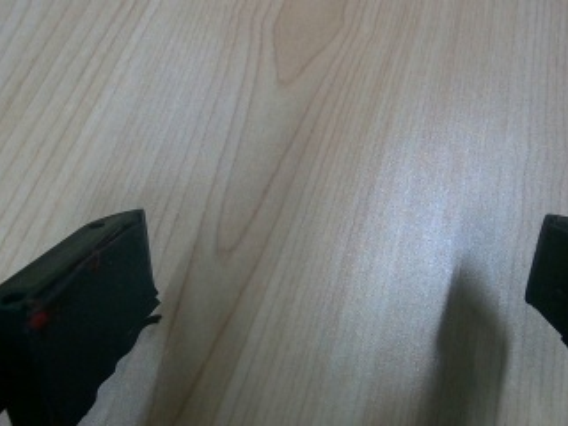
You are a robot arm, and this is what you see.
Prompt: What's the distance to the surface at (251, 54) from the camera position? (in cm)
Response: I'd say 13.1 cm.

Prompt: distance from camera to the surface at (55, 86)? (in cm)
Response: Estimated at 12.6 cm.

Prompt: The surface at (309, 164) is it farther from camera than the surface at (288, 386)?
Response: yep

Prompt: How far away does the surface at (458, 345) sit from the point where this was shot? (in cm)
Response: I'd say 10.0 cm.

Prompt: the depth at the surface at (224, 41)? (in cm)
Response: Depth: 13.2 cm.

